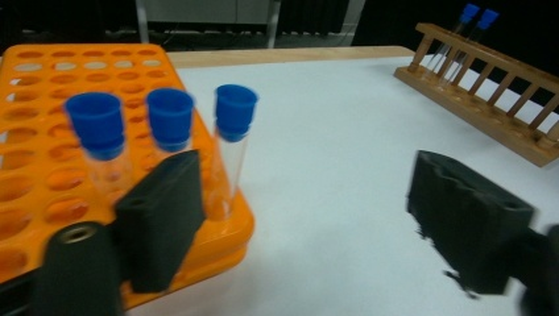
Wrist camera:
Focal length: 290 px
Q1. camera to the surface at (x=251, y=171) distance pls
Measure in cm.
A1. Approx. 24.9cm

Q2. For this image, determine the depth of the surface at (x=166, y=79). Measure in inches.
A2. Approx. 9.8in

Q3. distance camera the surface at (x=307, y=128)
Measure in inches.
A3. Approx. 12.4in

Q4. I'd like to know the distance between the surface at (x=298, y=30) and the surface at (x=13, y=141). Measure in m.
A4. Approx. 2.537m

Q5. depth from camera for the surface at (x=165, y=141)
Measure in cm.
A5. Approx. 10.2cm

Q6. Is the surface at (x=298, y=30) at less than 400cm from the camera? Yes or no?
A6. Yes

